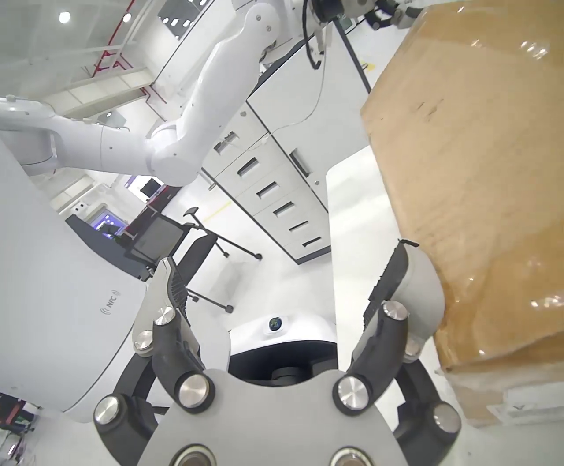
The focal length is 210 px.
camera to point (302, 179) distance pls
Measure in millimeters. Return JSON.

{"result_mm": 880}

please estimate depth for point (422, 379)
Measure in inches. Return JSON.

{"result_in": 3.1}

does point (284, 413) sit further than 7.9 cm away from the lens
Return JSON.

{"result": false}

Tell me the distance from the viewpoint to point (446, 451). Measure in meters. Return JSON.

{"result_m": 0.061}

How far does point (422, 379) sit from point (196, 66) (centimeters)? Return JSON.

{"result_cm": 546.1}

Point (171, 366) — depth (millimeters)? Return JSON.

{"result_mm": 68}

